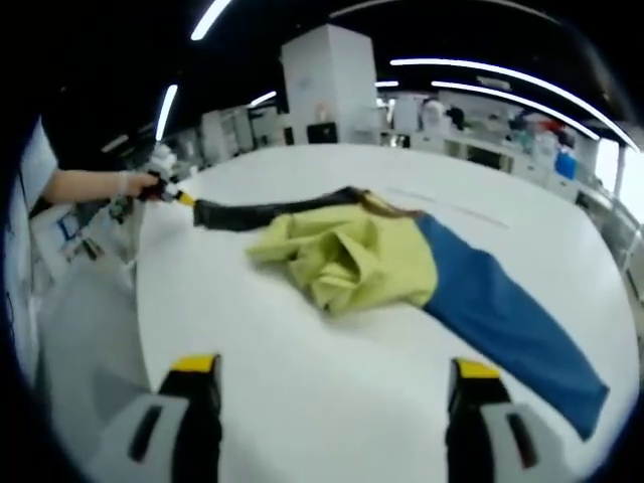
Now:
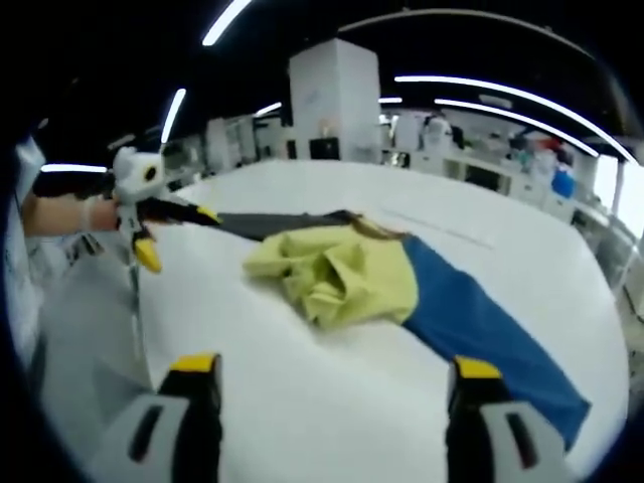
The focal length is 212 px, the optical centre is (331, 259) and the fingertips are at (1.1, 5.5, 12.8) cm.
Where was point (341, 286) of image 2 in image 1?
[354, 268]
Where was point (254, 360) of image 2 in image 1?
[260, 354]
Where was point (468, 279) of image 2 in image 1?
[486, 257]
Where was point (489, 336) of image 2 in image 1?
[512, 318]
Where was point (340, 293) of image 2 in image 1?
[353, 275]
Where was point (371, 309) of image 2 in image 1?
[388, 292]
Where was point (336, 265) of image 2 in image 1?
[348, 245]
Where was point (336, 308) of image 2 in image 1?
[349, 292]
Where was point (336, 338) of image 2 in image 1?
[349, 325]
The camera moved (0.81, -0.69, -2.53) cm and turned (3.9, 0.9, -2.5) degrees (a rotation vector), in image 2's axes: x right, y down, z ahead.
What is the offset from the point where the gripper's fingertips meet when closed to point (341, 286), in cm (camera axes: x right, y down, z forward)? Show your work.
Match in image 1: (354, 268)
Lens distortion: small
Corrected for the turn = (354, 268) rotated by (-3.9, -0.9, 2.5) degrees = (350, 283)
Disparity in x = 350 - 341 = 9 px, too small to triangulate
Depth by eye ≈ 22.7 cm
Right of the camera = (x - centre x) · depth / focal length = (341 - 331) · 22.7 / 212 = 1.1 cm
Down from the camera = (y - centre y) · depth / focal length = (286 - 259) · 22.7 / 212 = 2.9 cm
From the fingertips = (right, down, depth) - fingertips = (1.1, 2.9, 22.7) - (1.1, 5.5, 12.8) = (0.0, -2.6, 9.9) cm
Between the fingers? no
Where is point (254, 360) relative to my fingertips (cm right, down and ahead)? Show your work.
Match in image 1: (260, 354)
Lens distortion: too large to triangulate
Depth by eye ≈ 19.6 cm
Right of the camera ≈ -8.2 cm
Down from the camera ≈ 10.8 cm
From the fingertips = (right, down, depth) - fingertips = (-8.2, 10.8, 19.6) - (1.1, 5.5, 12.8) = (-9.3, 5.3, 6.8) cm
Between the fingers? no
